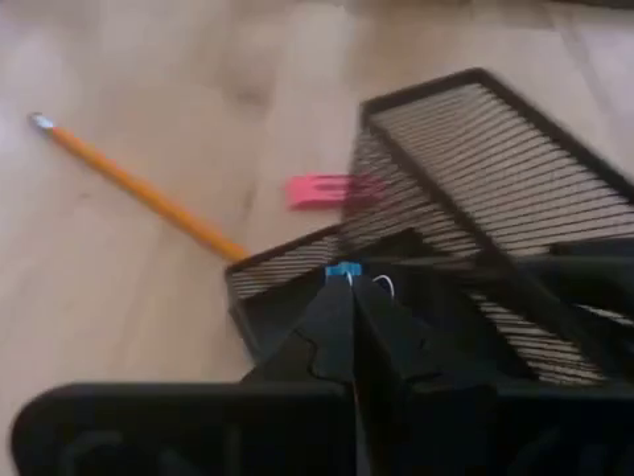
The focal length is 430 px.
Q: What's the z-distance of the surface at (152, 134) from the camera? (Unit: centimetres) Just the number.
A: 25.4
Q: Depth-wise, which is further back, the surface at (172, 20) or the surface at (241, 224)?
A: surface at (172, 20)
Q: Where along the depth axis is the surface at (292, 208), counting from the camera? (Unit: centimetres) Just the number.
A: 23.2
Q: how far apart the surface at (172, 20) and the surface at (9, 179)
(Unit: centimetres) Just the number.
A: 18.2
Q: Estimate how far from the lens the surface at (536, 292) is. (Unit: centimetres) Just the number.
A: 10.7
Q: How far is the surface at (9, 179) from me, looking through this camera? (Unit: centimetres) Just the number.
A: 22.4
